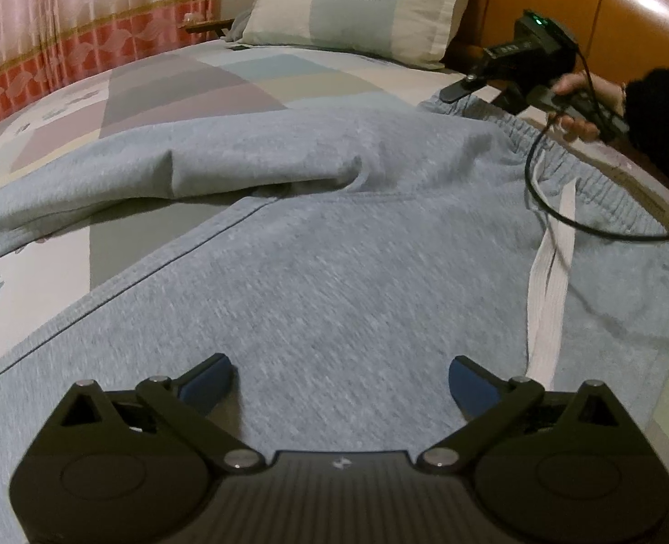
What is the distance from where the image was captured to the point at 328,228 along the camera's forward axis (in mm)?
207

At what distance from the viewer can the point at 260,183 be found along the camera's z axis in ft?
0.723

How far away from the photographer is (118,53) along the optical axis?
4.758ft

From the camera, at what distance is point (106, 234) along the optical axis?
0.701 feet

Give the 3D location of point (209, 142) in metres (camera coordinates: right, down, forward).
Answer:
(-0.092, -0.095, 0.223)

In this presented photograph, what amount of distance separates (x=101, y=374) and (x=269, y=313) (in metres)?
0.095

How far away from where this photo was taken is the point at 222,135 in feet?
0.756

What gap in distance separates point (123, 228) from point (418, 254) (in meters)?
0.210

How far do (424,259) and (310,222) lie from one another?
0.238 ft

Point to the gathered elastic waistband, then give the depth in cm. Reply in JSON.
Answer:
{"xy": [568, 158], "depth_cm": 24.7}

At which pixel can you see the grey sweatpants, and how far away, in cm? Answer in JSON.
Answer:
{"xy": [345, 262], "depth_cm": 19.1}

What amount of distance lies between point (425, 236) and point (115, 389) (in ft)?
0.639

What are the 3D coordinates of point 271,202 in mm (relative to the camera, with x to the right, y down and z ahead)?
(-42, -46, 221)

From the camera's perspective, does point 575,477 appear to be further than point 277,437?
No

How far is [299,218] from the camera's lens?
209mm

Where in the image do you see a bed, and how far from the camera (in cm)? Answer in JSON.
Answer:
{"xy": [263, 80], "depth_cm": 48.5}

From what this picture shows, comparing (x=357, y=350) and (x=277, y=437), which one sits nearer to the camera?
(x=277, y=437)

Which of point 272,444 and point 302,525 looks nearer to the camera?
point 302,525

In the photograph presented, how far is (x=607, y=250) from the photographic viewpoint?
209mm

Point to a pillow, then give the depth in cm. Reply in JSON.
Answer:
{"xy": [368, 12], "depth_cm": 56.8}

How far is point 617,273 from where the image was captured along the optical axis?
0.636 feet
